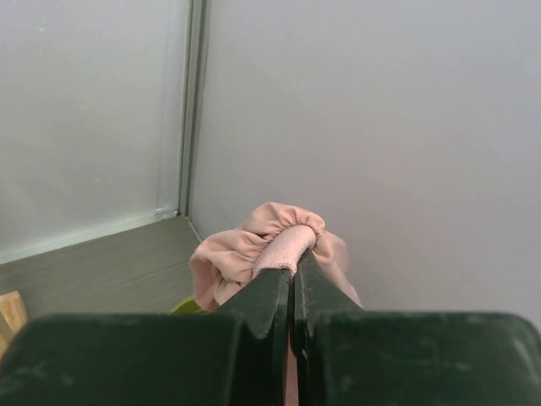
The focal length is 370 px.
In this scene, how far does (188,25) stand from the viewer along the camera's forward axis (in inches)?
26.56

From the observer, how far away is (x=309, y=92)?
498 millimetres

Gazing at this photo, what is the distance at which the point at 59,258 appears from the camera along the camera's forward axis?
2.720ft

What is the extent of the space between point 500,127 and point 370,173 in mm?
161

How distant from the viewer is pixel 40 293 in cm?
76.7

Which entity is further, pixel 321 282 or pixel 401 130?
pixel 401 130

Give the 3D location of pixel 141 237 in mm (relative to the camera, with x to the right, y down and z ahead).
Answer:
(-312, 84, 914)

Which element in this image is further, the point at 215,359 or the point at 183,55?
the point at 183,55

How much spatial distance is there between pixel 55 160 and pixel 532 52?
0.77 meters

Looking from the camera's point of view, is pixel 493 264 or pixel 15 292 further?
pixel 15 292

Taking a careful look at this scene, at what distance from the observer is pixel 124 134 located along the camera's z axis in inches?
30.30

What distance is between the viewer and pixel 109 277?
0.82 metres

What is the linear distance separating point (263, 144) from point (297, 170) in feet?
0.31

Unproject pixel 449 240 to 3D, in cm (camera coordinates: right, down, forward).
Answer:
(19.0, 4.0, 37.3)

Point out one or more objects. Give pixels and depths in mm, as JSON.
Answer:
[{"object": "dusty-pink skirt", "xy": [270, 245], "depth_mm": 143}]

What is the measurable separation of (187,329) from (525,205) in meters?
0.35

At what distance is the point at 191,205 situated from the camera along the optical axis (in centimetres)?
97.1

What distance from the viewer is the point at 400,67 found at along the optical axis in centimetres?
37.2
